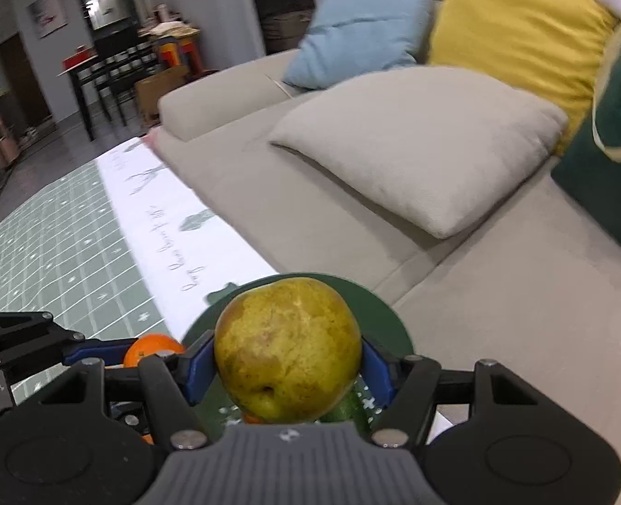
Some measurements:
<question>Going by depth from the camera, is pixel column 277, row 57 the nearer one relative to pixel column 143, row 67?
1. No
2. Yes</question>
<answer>2</answer>
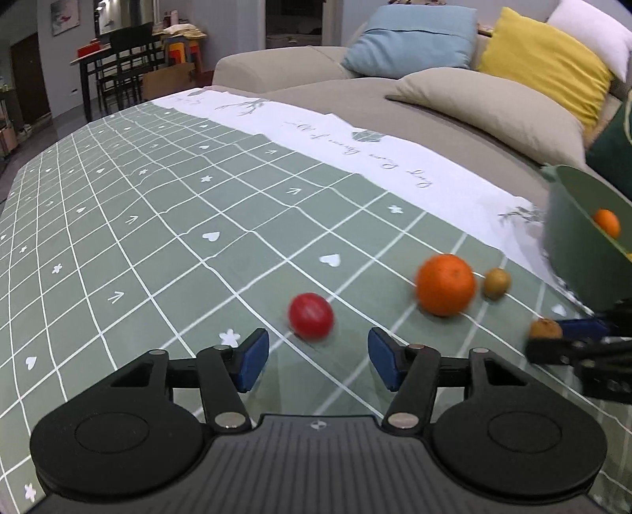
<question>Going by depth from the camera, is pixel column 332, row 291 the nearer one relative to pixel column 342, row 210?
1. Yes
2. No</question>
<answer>1</answer>
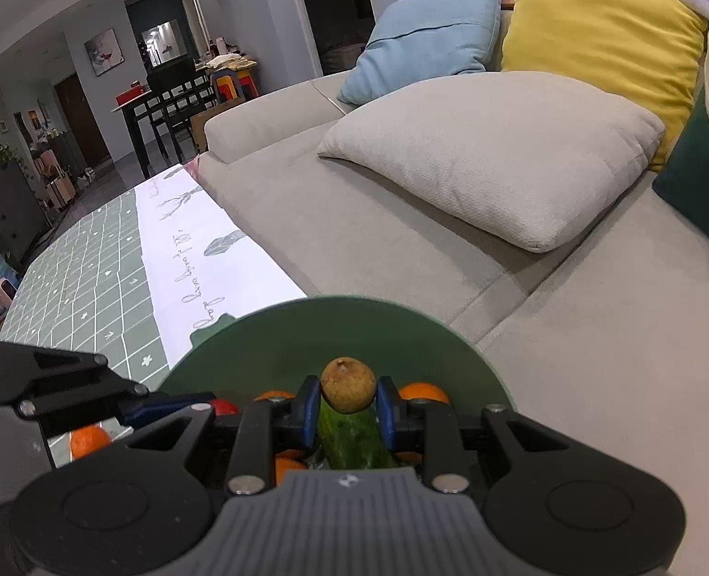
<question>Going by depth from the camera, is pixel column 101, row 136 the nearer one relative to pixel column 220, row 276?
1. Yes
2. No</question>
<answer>2</answer>
